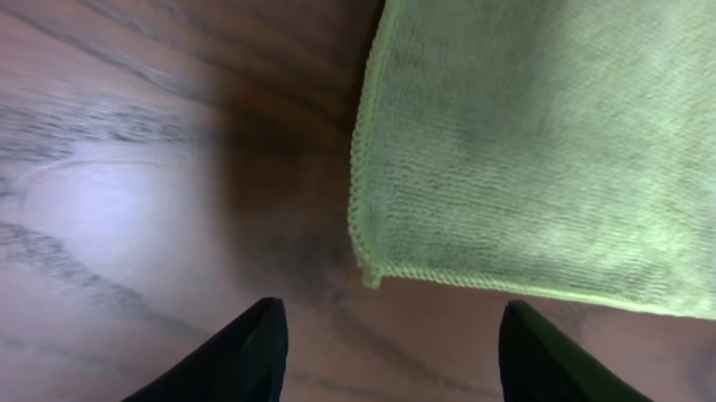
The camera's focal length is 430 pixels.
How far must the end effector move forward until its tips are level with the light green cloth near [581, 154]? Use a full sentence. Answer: Looking down the gripper's axis, the fingertips are behind the light green cloth near [581, 154] by 0.067 meters.
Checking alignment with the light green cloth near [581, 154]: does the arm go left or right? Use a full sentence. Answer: In the photo, the light green cloth near [581, 154] is found to the right of the gripper.
